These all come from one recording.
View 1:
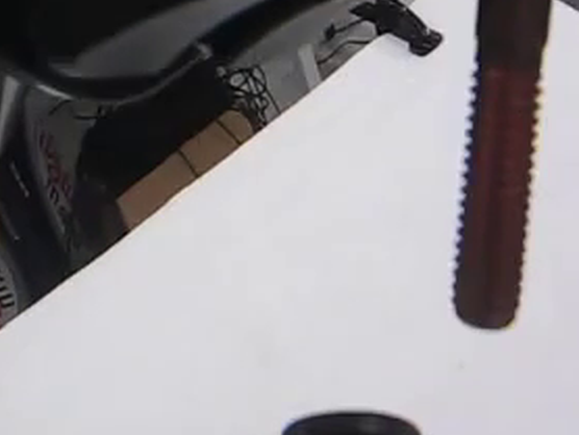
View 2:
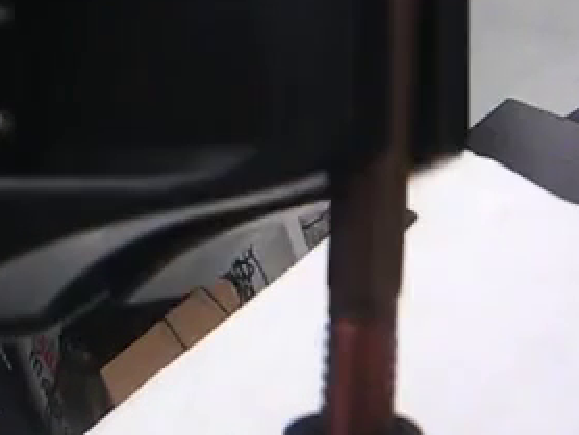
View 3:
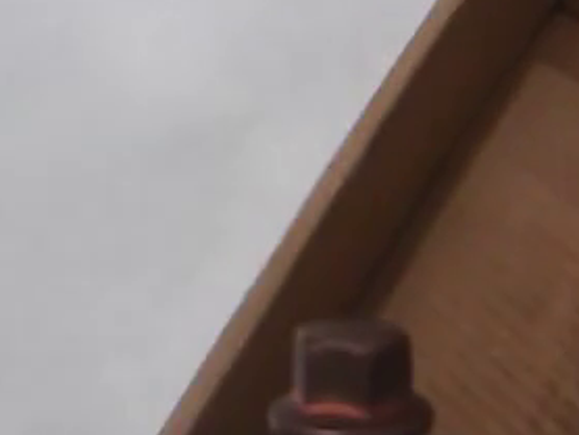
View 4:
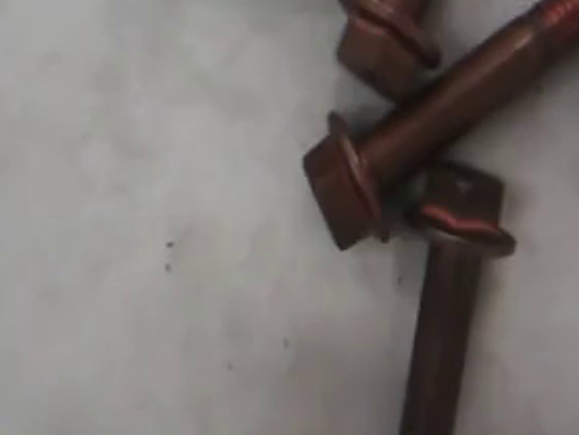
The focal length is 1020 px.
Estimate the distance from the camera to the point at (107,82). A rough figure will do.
16 cm.

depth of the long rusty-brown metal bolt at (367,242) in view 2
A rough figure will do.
10 cm.

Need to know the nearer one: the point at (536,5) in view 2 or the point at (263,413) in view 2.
The point at (263,413) in view 2.

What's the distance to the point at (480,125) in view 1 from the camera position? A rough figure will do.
10 cm.

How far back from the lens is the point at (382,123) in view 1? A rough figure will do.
59 cm.

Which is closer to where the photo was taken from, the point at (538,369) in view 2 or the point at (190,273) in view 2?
The point at (190,273) in view 2.

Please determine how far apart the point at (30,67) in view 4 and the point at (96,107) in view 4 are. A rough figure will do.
1 cm.

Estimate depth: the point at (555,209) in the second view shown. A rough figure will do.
60 cm.

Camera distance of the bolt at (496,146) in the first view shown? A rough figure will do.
10 cm.

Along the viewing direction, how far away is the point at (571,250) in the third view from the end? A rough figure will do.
56 cm.

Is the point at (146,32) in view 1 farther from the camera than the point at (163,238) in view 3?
No.

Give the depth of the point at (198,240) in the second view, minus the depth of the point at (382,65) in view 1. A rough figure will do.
-49 cm.

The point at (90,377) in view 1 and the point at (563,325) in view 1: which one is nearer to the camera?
The point at (563,325) in view 1.

